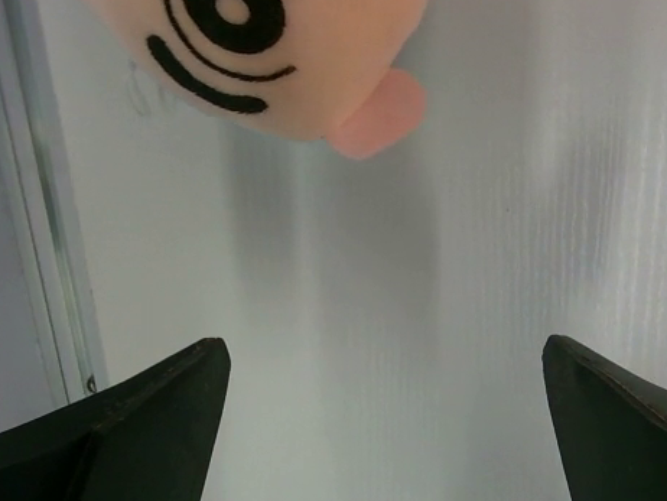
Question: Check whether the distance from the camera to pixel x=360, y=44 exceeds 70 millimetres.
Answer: yep

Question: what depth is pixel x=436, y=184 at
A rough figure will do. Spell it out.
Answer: two hundred ten millimetres

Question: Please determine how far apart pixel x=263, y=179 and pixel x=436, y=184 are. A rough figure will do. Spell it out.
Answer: sixty-eight millimetres

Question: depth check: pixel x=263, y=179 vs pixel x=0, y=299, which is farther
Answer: pixel x=0, y=299

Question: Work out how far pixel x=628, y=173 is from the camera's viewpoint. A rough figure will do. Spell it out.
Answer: one hundred ninety-one millimetres

